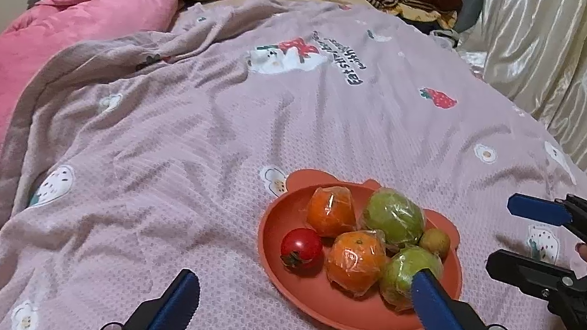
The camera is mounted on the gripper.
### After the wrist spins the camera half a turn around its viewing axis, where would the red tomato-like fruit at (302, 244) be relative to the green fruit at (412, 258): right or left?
Right.

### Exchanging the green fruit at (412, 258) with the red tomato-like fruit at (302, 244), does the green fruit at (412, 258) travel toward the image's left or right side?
Left.

